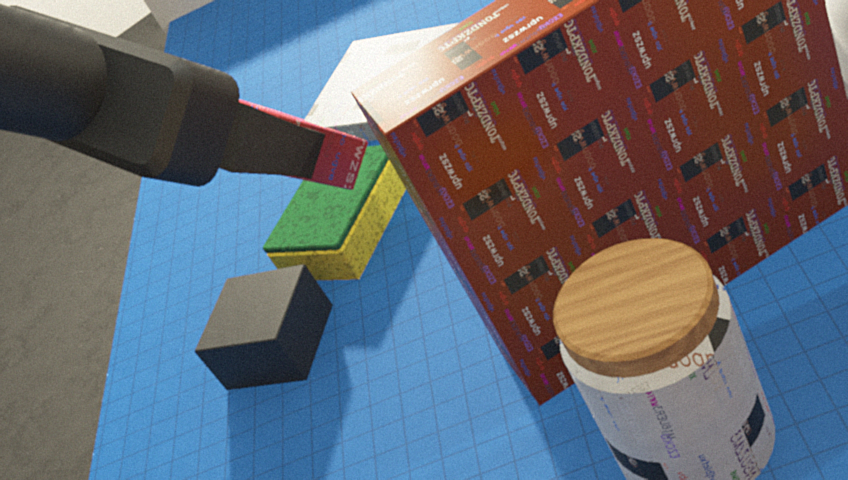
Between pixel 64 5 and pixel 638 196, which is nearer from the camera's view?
pixel 638 196

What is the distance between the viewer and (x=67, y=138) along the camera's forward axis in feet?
1.441

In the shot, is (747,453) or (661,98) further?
(661,98)

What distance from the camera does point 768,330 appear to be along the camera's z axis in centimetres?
58.7

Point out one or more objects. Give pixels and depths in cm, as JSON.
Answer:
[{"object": "jar", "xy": [664, 364], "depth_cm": 46.2}, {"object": "sponge", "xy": [337, 222], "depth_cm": 76.6}]

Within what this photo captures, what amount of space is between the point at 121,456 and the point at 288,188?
26.4cm

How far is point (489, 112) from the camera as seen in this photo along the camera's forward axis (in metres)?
0.509

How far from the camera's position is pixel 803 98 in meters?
0.575

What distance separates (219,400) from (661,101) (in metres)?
0.369

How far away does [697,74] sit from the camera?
542 mm

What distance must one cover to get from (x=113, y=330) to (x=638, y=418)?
79.89 inches

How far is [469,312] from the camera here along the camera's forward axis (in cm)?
69.7

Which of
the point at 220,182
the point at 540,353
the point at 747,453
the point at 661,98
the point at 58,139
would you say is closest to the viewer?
the point at 58,139

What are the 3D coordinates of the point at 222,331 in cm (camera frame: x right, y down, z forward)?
(-13.3, 6.0, 72.0)

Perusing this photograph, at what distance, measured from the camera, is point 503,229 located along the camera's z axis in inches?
21.47

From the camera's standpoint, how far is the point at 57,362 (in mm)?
2361

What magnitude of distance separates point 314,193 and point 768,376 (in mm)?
369

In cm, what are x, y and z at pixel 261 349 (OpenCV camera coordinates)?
(-10.4, 7.0, 70.1)
